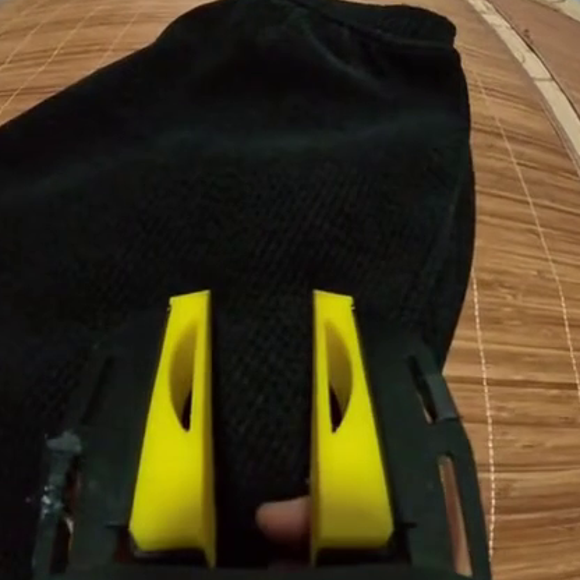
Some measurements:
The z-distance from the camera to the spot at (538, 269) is 229 millimetres.
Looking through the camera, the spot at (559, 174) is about 286 millimetres away.
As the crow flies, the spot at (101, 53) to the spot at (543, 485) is 501 millimetres.
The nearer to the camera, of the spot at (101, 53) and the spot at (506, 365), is the spot at (506, 365).
